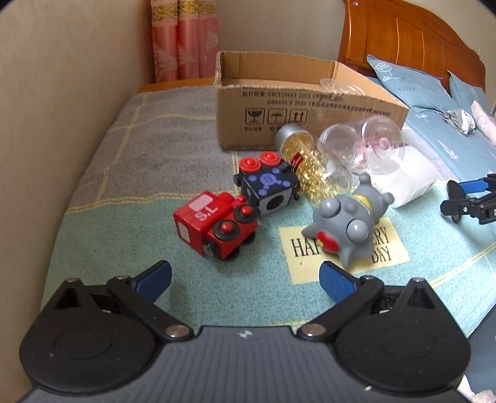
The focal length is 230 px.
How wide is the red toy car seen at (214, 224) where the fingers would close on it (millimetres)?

Something like 61 mm.

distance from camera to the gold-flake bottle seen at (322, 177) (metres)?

The gold-flake bottle seen at (322, 177) sits about 0.183 m away.

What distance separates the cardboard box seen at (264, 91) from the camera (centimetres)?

It's 20.7 cm away.

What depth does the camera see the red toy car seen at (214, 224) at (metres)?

Close to 0.160 m.

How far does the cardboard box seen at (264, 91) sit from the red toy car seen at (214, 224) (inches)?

Close to 5.5 in.

